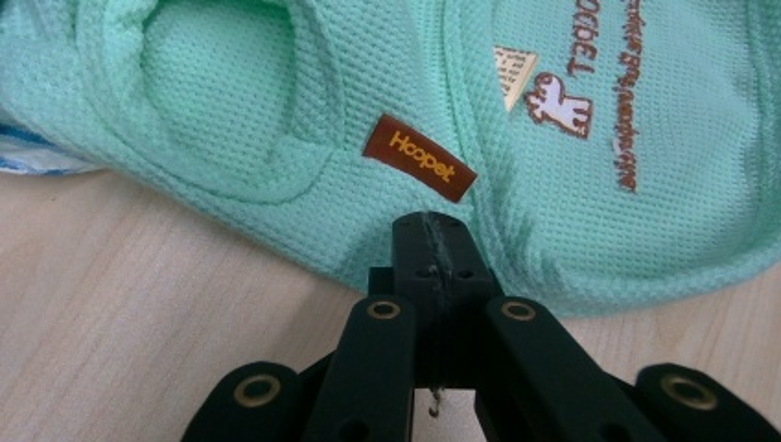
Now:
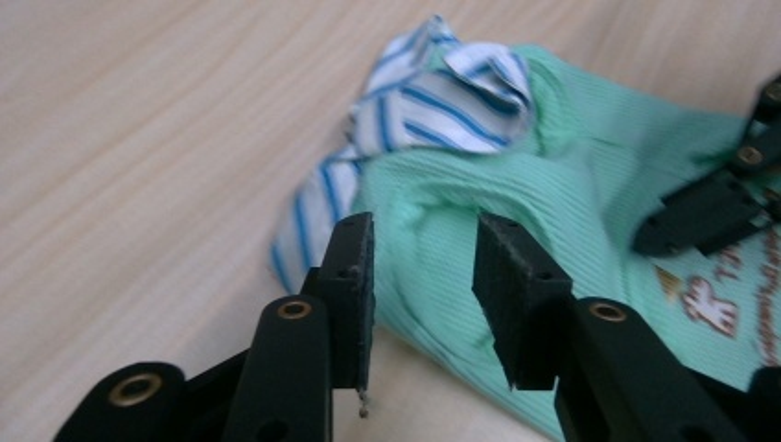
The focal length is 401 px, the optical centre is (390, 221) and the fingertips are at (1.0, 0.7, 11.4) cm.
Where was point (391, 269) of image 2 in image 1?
[90, 81]
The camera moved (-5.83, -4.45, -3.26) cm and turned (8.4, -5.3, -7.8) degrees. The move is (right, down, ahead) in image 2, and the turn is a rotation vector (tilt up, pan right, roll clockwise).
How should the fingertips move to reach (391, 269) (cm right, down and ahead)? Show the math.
Match in image 1: (90, 81)
Lens distortion: small
With the camera's turn undone = (90, 81) rotated by (-8.4, 5.3, 7.8) degrees = (171, 117)
Parallax in x = 171 - 391 = -220 px
Pixels from centre = 171 - 390 = -219 px
Depth = (focal length * move right - pixels from centre * move ahead) / parallax = (401 * (-5.83) - (-219) * (-3.26)) / (-220) = (-2337.83 - 713.94) / (-220) = -3051.77 / (-220) = 13.9 cm
Right of the camera = (x - centre x) * depth / focal length = (391 - 390) * 13.9 / 401 = 0.0 cm
Down from the camera = (y - centre y) * depth / focal length = (269 - 221) * 13.9 / 401 = 1.7 cm
Offset = (right, down, depth) - fingertips = (0.0, 1.7, 13.9) - (1.0, 0.7, 11.4) = (-1.0, 1.0, 2.5) cm
Between the fingers? no
